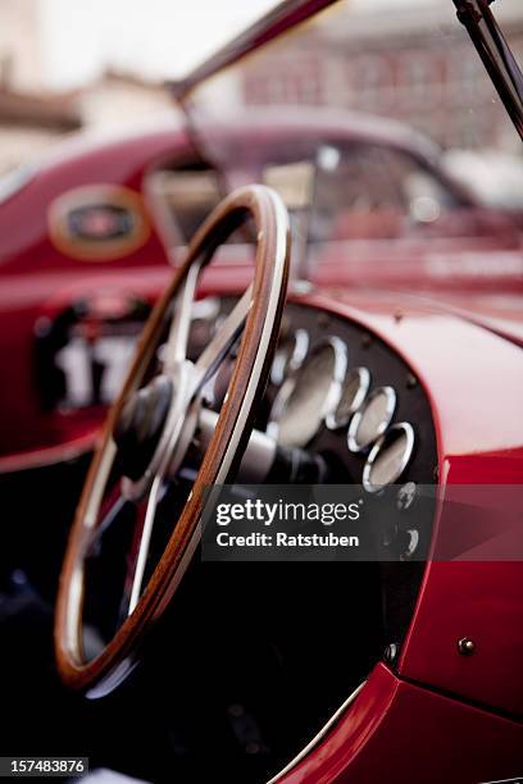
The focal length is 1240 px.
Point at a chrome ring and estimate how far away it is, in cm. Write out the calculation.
Pixel: (380, 449)
Opposite edges: (365, 490), (410, 424)
Apparent span = √((410 − 365)² + (490 − 424)²) = 80 px
Actual span ≈ 6.0 cm
Depth = focal length × actual span ÷ apparent span = 1240 × 6.0 ÷ 80 = 93.0 cm
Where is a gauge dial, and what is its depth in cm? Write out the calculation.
Pixel: (309, 395)
Opposite edges: (281, 443), (341, 341)
Apparent span = √((341 − 281)² + (443 − 341)²) = 118 px
Actual span ≈ 10.9 cm
Depth = focal length × actual span ÷ apparent span = 1240 × 10.9 ÷ 118 = 114.5 cm
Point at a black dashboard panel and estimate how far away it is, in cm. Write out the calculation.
Pixel: (351, 464)
Opposite edges: (333, 315), (400, 643)
Apparent span = √((400 − 333)² + (643 − 315)²) = 335 px
Actual span ≈ 26.1 cm
Depth = focal length × actual span ÷ apparent span = 1240 × 26.1 ÷ 335 = 96.6 cm
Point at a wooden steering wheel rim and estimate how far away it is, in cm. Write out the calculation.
Pixel: (215, 455)
Opposite edges: (85, 689), (273, 194)
Apparent span = √((273 − 85)² + (689 − 194)²) = 529 px
Actual span ≈ 37.0 cm
Depth = focal length × actual span ÷ apparent span = 1240 × 37.0 ÷ 529 = 86.7 cm
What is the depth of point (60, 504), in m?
1.628
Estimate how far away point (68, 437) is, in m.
1.651
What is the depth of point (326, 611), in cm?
105.0
